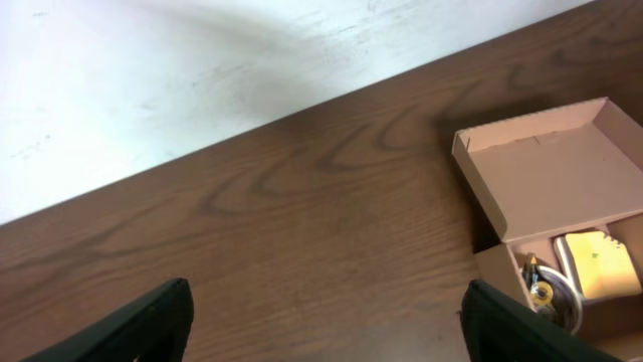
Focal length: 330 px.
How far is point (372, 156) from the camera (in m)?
0.51
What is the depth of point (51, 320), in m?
0.47
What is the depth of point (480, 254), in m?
0.43
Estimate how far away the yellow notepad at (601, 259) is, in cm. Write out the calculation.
True size ≈ 8.1 cm
Edge pixels: (595, 231), (610, 296)
Apparent size = √((610 − 595)² + (296 − 231)²) = 67 px
Distance = focal length × true size / apparent size = 330 × 8.1 / 67 = 39.9 cm
